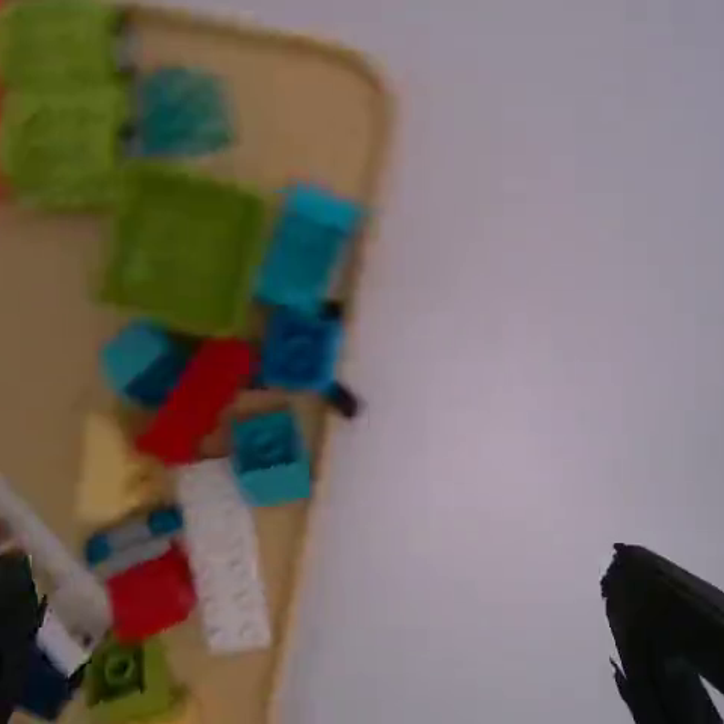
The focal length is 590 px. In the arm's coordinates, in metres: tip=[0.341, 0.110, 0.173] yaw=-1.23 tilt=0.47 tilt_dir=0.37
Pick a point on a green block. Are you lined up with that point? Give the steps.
Green block: pixel (186, 249)
Going straight down, the gripper lands at: (330, 441)
Offset right in the image ≈ -0.063 m
Offset up in the image ≈ 0.090 m
Image right, in the arm's axes = (cos(yaw), sin(yaw)) = (cos(-1.23), sin(-1.23)) = (0.334, -0.942)
Image up, in the arm's axes = (-sin(yaw), cos(yaw)) = (0.942, 0.334)
Move = offset right · image right + offset up · image up = -0.063 · (0.334, -0.942) + 0.090 · (0.942, 0.334) = (0.064, 0.089) m
Target = tip + move = (0.341, 0.110) + (0.064, 0.089) = (0.405, 0.199) m
Distance to move = √(0.064² + 0.089²) = 0.110 m
Lined up (within 0.02 m)? 0.110 ≥ 0.02, so no
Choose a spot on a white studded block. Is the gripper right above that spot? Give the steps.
White studded block: pixel (220, 527)
Going straight down, the gripper lands at: (330, 441)
Offset right in the image ≈ -0.054 m
Offset up in the image ≈ -0.040 m
Image right, in the arm's axes = (cos(yaw), sin(yaw)) = (cos(-1.23), sin(-1.23)) = (0.334, -0.942)
Image up, in the arm's axes = (-sin(yaw), cos(yaw)) = (0.942, 0.334)
Move = offset right · image right + offset up · image up = -0.054 · (0.334, -0.942) + (-0.040) · (0.942, 0.334) = (-0.056, 0.038) m
Target = tip + move = (0.341, 0.110) + (-0.056, 0.038) = (0.285, 0.148) m
Distance to move = √((-0.056)² + 0.038²) = 0.068 m
Lined up (within 0.02 m)? 0.068 ≥ 0.02, so no
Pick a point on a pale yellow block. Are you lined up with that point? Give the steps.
Pale yellow block: pixel (116, 483)
Going straight down, the gripper lands at: (330, 441)
Offset right in the image ≈ -0.096 m
Offset up in the image ≈ -0.015 m
Image right, in the arm's axes = (cos(yaw), sin(yaw)) = (cos(-1.23), sin(-1.23)) = (0.334, -0.942)
Image up, in the arm's axes = (-sin(yaw), cos(yaw)) = (0.942, 0.334)
Move = offset right · image right + offset up · image up = -0.096 · (0.334, -0.942) + (-0.015) · (0.942, 0.334) = (-0.046, 0.085) m
Target = tip + move = (0.341, 0.110) + (-0.046, 0.085) = (0.295, 0.195) m
Distance to move = √((-0.046)² + 0.085²) = 0.097 m
Lined up (within 0.02 m)? 0.097 ≥ 0.02, so no
